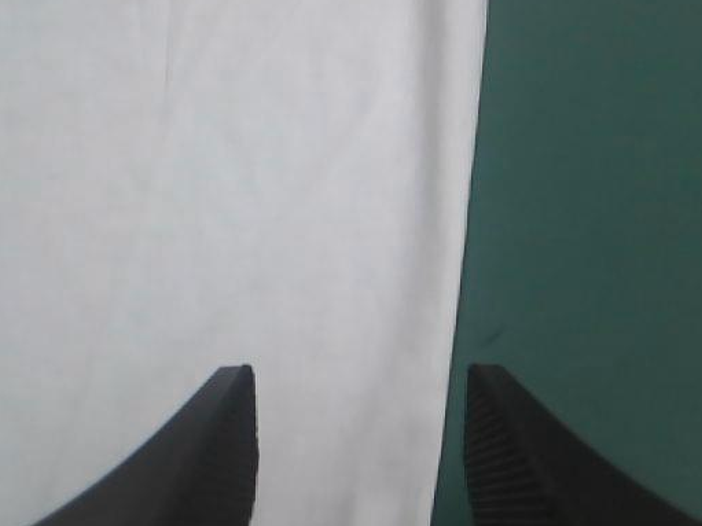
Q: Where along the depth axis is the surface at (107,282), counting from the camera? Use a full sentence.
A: The range from the camera to the surface at (107,282) is 10 in.
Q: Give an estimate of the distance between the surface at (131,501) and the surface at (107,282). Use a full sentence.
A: The real-world distance between the surface at (131,501) and the surface at (107,282) is approximately 8 in.
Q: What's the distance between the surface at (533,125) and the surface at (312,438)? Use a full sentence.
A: Between the surface at (533,125) and the surface at (312,438), the distance is 6 in.
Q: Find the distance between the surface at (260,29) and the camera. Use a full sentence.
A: Seen from the camera, the surface at (260,29) lies at a depth of 11 in.
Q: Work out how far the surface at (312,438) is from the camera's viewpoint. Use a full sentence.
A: The range from the camera to the surface at (312,438) is 9 in.
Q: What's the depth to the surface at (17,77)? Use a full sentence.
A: In this image, the depth of the surface at (17,77) is roughly 12 in.
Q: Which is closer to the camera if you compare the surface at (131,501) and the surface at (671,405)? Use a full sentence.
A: Weighing the surface at (131,501) against the surface at (671,405) for camera distance, the nearer is the surface at (131,501).
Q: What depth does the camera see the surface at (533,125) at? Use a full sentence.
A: The range from the camera to the surface at (533,125) is 10 in.
